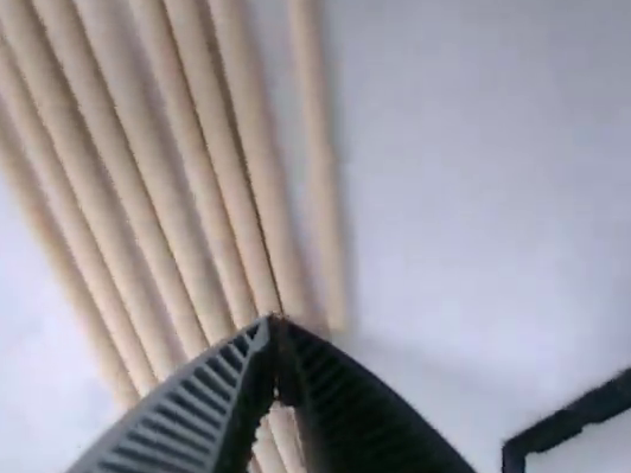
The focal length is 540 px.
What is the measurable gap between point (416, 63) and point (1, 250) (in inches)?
4.33

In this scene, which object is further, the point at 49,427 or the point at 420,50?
the point at 49,427

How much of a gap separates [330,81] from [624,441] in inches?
4.08

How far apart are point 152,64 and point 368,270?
0.068m

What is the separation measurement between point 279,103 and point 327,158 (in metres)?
0.016

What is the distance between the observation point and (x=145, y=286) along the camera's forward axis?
13.7cm

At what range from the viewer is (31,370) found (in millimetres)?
154

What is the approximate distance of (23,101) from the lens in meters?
0.114

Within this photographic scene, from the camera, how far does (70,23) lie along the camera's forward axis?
0.107m

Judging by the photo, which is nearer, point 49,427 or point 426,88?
point 426,88

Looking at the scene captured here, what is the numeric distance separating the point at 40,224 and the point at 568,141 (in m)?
0.123

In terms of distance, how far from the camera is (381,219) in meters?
0.127

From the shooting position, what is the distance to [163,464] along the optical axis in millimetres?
88

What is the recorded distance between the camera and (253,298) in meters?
0.138

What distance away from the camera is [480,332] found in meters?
0.140

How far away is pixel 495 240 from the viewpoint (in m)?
0.129

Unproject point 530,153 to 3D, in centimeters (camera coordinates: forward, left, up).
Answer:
(12.0, -4.7, 1.8)

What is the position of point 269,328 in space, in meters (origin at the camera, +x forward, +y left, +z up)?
(0.129, 0.011, -0.022)

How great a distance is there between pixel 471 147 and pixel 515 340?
0.053m

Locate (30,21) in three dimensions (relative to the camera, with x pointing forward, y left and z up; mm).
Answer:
(107, 58, 43)
